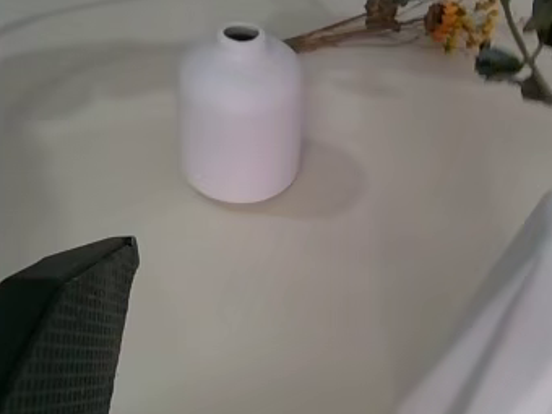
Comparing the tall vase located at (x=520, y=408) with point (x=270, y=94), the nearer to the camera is the tall vase located at (x=520, y=408).
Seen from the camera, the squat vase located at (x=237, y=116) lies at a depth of 14 inches.
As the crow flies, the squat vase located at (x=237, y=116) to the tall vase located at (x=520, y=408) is 8 inches.
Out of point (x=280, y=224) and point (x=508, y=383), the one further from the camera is point (x=280, y=224).
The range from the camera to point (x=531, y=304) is 8 inches.
